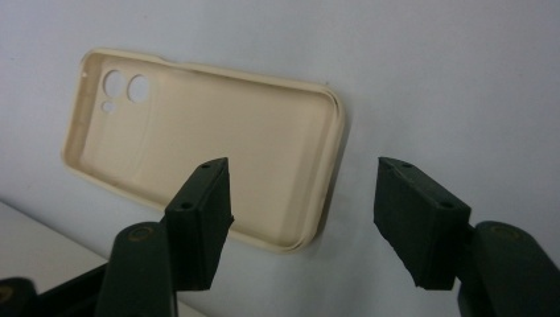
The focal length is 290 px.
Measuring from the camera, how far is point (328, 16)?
13.9 centimetres

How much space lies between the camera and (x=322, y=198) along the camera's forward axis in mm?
135

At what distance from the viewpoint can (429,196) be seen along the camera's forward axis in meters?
0.068

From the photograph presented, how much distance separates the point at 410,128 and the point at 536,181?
50 mm

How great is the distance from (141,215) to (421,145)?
0.510ft

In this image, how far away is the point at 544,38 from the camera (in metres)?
0.111

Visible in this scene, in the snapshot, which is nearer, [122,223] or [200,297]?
[200,297]

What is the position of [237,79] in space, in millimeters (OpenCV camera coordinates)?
(-23, -42, 154)

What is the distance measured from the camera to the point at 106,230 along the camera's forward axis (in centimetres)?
17.7

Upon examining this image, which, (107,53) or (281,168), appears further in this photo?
(107,53)

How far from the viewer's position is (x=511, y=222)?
11.1 cm

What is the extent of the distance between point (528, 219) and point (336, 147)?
79 mm

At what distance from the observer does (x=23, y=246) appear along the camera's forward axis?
0.152 m

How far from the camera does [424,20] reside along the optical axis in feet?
0.412

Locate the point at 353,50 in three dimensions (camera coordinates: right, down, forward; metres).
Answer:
(0.035, -0.051, 0.135)

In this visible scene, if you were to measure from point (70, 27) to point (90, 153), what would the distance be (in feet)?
0.305

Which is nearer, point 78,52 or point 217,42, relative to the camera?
point 217,42
